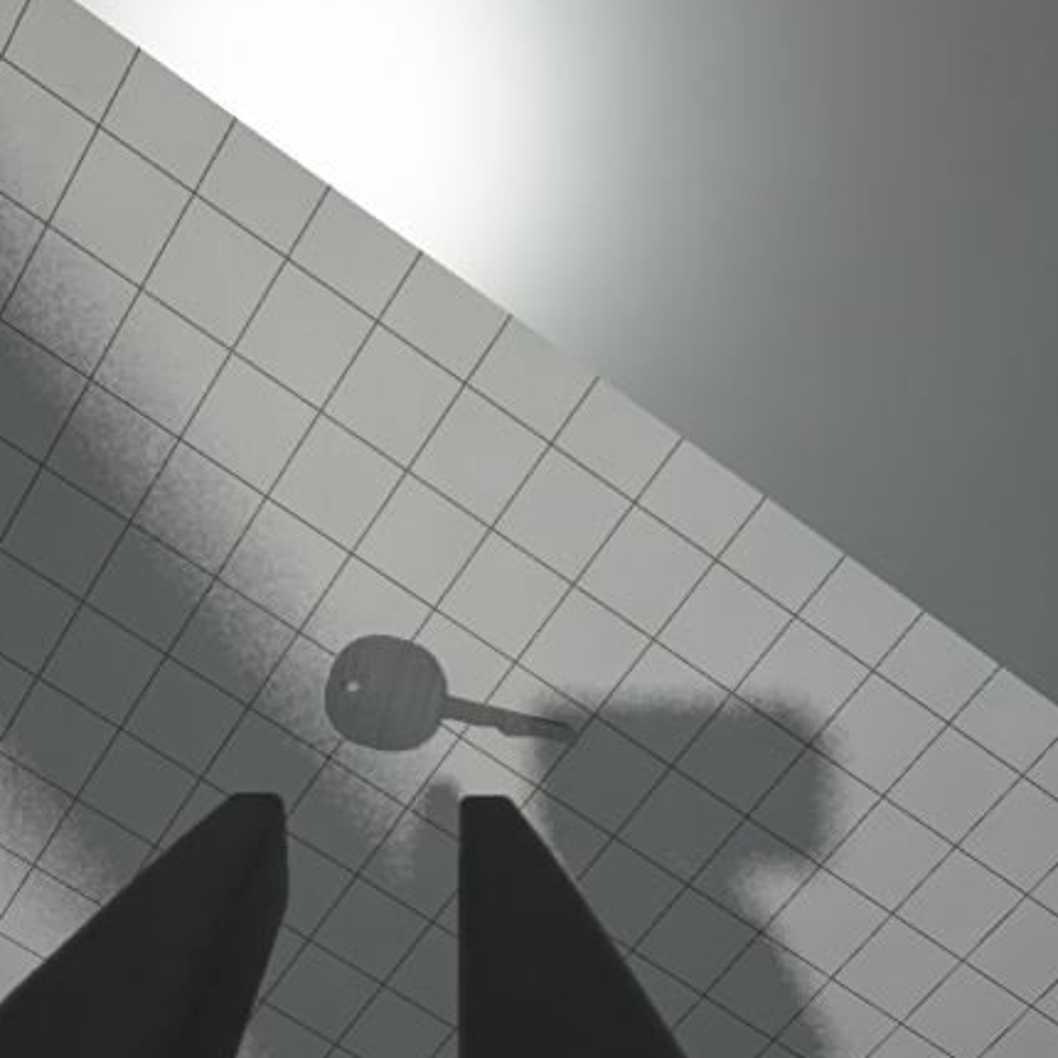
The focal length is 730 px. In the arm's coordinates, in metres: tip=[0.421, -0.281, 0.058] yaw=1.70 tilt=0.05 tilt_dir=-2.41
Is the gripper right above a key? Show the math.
Key: at (412, 700)
Spot straight below the gripper: (421, 642)
Error right in the image ~ -0.002 m
Error up in the image ~ -0.013 m
Image right, in the arm's axes = (cos(yaw), sin(yaw)) = (cos(1.70), sin(1.70)) = (-0.129, 0.992)
Image up, in the arm's axes = (-sin(yaw), cos(yaw)) = (-0.992, -0.129)
Move = error right * image right + error up * image up = -0.002 * (-0.129, 0.992) + (-0.013) * (-0.992, -0.129) = (0.013, 0.000) m
Target = tip + move = (0.421, -0.281) + (0.013, 0.000) = (0.434, -0.281) m
Distance to move = sqrt(0.013**2 + 0.000**2) = 0.013 m
Lined up (within 0.02 m)? 0.013 < 0.02, so yes
